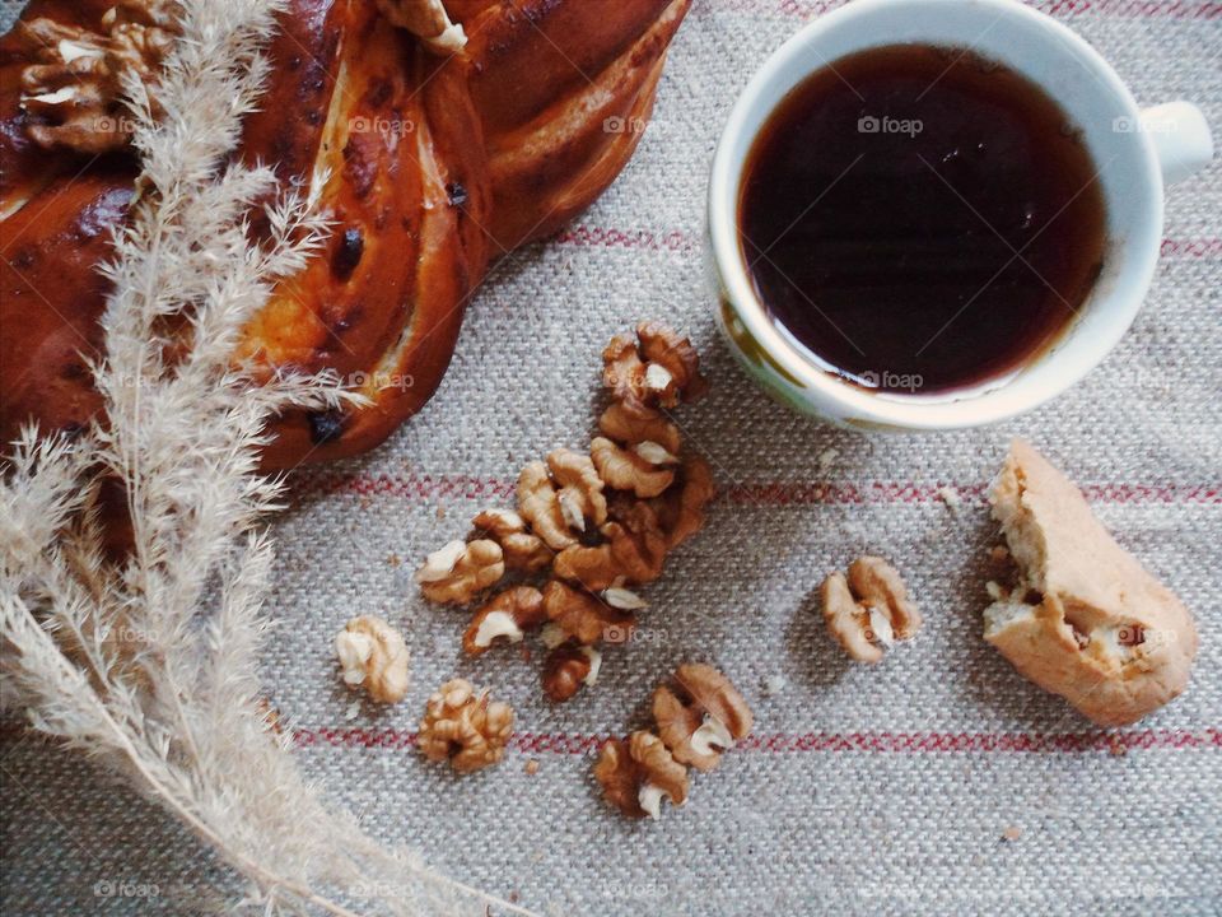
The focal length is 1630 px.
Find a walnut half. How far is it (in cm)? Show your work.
Position in the image: (700, 716)
Opposite edges: (690, 662), (710, 769)
Apparent span = √((710 - 690)² + (769 - 662)²) = 109 px
True span ≈ 2.4 cm
Depth = focal length · true span / apparent span = 1630 · 2.4 / 109 = 35.9 cm
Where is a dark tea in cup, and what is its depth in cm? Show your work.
Position in the image: (922, 218)
Opposite edges: (746, 175), (1100, 264)
Apparent span = √((1100 - 746)² + (264 - 175)²) = 365 px
True span ≈ 7.0 cm
Depth = focal length · true span / apparent span = 1630 · 7.0 / 365 = 31.3 cm
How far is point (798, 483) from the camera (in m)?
0.364
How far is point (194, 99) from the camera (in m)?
0.297
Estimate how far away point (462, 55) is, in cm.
30.9
